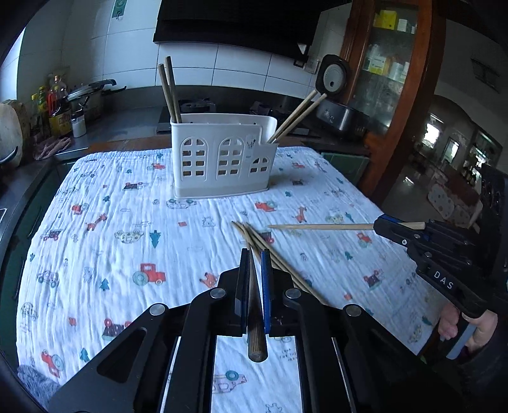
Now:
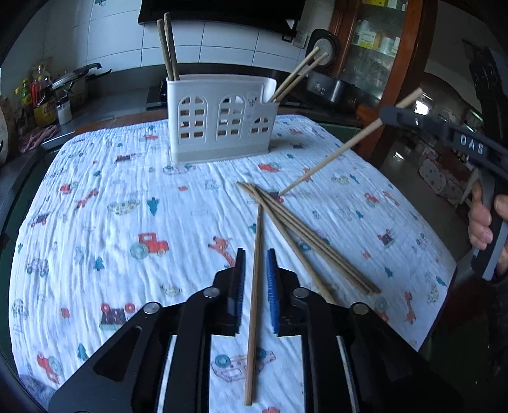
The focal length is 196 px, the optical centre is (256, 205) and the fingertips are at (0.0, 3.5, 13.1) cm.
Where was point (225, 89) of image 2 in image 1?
[224, 132]
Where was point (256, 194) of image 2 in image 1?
[247, 235]
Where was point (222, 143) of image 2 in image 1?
[221, 181]
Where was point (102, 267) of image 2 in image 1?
[107, 288]
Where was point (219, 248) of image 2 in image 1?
[208, 283]
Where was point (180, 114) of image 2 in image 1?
[182, 154]
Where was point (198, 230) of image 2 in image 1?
[192, 265]
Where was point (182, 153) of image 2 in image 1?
[184, 189]
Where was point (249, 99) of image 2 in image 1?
[247, 142]
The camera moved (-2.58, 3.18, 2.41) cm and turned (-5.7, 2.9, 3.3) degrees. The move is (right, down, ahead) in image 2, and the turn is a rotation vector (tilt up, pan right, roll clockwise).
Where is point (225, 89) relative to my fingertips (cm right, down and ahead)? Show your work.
Same point in image 1: (224, 132)
Lens distortion: too large to triangulate
Estimated depth: about 25.1 cm
Right of the camera: about -4.6 cm
Down from the camera: about -17.2 cm
Offset = (right, down, depth) - fingertips = (-4.6, -17.2, 25.1) - (0.0, 3.5, 13.1) = (-4.6, -20.7, 12.0) cm
Would closing now pinch that exact spot? no
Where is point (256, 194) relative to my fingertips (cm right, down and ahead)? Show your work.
Same point in image 1: (247, 235)
Lens distortion: small
Corrected for the turn = (247, 235) rotated by (5.7, -2.9, -3.3) degrees = (238, 216)
Shift in y = 216 - 194 = 22 px
Pixels from centre = 216 - 205 = 11 px
Depth = (focal length * move down - pixels from centre * move ahead) / shift = (196 * 3.18 - 11 * 2.41) / 22 = (623.28 - 26.51) / 22 = 596.77 / 22 = 27.1 cm
Right of the camera = (x - centre x) * depth / focal length = (256 - 256) * 27.1 / 196 = 0.0 cm
Down from the camera = (y - centre y) * depth / focal length = (194 - 205) * 27.1 / 196 = -1.5 cm
Offset = (right, down, depth) - fingertips = (0.0, -1.5, 27.1) - (0.0, 3.5, 13.1) = (0.0, -5.0, 14.0) cm
Would closing now pinch that exact spot? no
